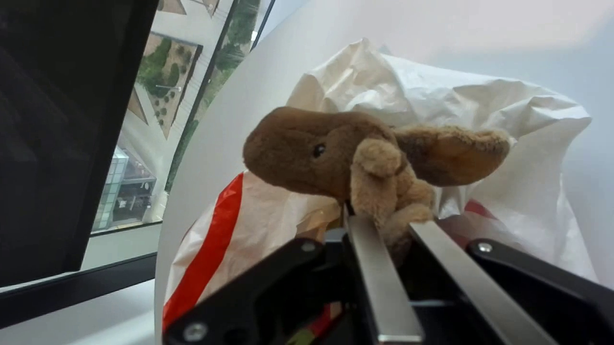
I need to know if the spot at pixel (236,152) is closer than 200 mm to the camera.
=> No.
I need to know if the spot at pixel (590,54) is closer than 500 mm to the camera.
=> Yes.
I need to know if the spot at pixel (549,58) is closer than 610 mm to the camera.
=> Yes.
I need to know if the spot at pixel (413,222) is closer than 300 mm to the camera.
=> Yes.
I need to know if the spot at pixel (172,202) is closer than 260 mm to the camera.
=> No.
